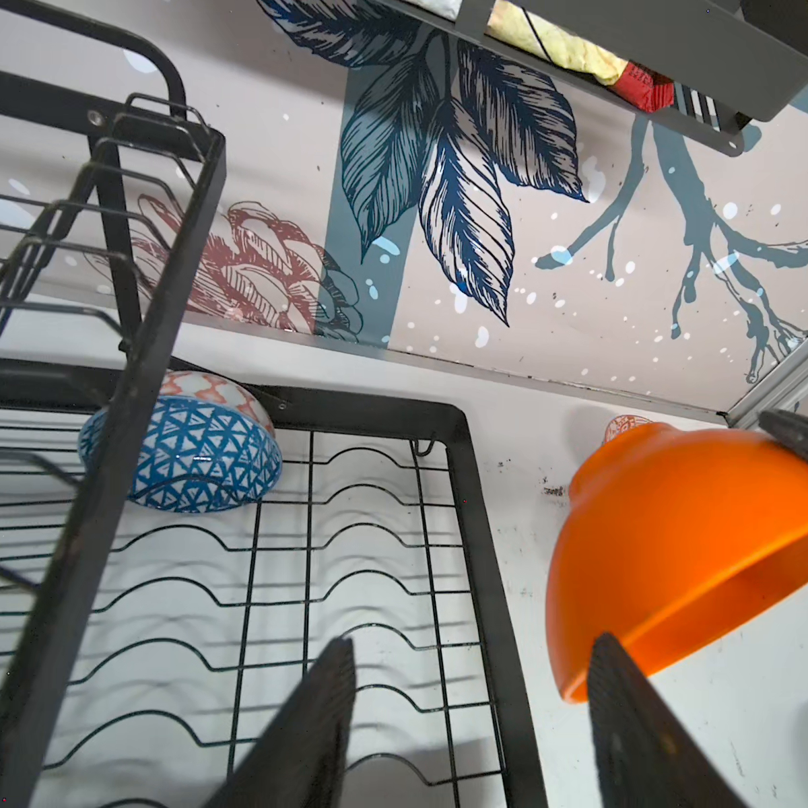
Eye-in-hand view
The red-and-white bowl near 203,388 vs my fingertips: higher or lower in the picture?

Higher.

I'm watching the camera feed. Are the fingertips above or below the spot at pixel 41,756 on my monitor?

Above.

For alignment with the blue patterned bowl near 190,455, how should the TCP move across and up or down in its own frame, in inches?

Left by 6.7 inches, down by 2.8 inches.

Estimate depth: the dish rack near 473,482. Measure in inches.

14.9 inches.

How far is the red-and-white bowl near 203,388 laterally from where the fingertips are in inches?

Left by 6.3 inches.

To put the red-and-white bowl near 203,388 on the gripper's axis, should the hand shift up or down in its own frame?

Down.

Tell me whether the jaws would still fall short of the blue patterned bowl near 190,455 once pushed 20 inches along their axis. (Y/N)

N.

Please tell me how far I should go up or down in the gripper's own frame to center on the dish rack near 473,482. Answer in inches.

Down by 5.6 inches.

